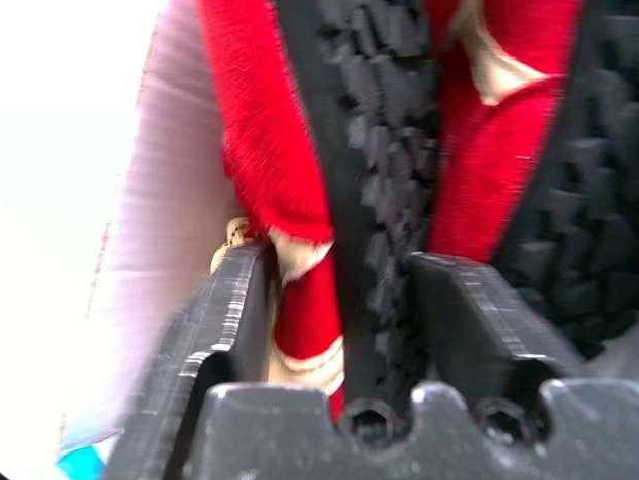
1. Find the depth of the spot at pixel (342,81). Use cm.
8
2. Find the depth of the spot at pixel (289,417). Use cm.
5
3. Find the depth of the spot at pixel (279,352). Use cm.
9
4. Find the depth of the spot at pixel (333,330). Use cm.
9
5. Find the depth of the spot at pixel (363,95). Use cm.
8
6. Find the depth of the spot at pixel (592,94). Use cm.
9
